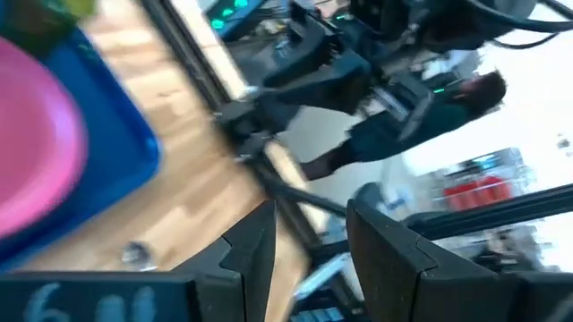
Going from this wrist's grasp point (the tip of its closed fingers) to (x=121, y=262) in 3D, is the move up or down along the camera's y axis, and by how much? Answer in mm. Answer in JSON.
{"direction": "down", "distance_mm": 114}

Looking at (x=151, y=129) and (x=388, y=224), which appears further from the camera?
(x=151, y=129)

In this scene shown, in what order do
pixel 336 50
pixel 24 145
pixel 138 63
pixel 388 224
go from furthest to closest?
pixel 138 63 → pixel 24 145 → pixel 336 50 → pixel 388 224

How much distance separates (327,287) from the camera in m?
0.751

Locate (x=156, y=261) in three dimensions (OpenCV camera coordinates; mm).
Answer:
(-195, 144, 425)

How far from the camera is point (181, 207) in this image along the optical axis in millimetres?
493

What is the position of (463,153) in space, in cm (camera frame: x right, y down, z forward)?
(260.3, -15.4, 429.4)

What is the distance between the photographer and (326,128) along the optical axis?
3076mm

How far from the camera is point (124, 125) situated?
459mm

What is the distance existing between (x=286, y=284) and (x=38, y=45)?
0.587 meters

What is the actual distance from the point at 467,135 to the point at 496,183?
0.795 meters

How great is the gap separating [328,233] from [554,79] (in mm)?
4479

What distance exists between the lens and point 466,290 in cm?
4.6

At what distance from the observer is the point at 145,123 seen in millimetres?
466

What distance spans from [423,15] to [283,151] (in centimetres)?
56.8

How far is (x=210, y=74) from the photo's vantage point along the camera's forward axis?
2.152ft

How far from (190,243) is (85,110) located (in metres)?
0.257

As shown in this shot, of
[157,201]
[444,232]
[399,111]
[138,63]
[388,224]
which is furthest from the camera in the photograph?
[444,232]

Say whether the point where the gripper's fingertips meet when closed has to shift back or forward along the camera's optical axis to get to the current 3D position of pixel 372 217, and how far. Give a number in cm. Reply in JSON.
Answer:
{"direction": "back", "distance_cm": 2.2}

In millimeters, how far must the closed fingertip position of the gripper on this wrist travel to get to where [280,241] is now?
583

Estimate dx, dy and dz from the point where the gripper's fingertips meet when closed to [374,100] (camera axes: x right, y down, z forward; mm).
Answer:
(67, -76, 150)

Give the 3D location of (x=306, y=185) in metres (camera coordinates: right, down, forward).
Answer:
(0.052, 0.063, 0.841)

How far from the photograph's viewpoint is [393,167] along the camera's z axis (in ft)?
14.449

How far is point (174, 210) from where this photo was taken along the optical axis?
479 mm

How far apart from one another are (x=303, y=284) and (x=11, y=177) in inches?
21.94

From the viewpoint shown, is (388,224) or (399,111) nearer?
(388,224)

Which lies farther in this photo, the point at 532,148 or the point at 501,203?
the point at 532,148
